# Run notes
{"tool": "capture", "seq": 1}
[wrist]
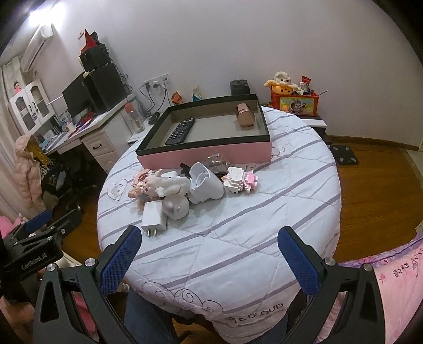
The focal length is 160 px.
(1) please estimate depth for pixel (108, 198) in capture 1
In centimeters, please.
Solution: approx. 33.4 centimeters
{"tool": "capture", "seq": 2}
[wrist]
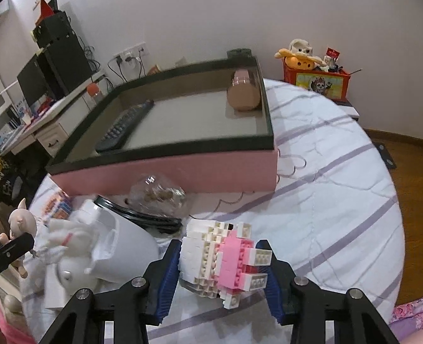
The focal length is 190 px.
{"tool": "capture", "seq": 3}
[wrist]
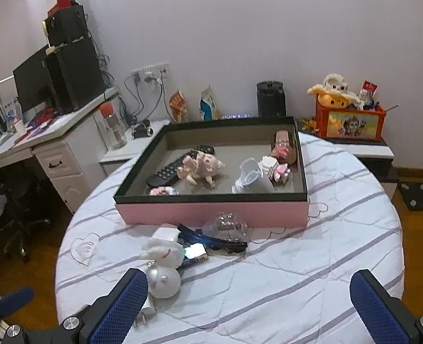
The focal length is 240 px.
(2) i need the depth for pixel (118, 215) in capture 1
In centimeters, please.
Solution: approx. 29.3 centimeters
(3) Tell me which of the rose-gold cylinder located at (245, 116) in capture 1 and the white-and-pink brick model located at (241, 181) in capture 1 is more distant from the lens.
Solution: the rose-gold cylinder
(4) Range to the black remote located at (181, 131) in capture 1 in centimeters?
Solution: approx. 41.8 centimeters
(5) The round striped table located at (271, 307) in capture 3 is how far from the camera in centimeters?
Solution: approx. 22.0 centimeters
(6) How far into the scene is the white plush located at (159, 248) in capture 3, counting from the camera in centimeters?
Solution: approx. 25.3 centimeters
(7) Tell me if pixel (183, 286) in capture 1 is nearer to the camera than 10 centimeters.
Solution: no
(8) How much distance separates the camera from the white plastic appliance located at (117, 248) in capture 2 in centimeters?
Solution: approx. 11.1 centimeters
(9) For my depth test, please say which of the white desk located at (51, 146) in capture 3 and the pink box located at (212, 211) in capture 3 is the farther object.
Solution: the white desk
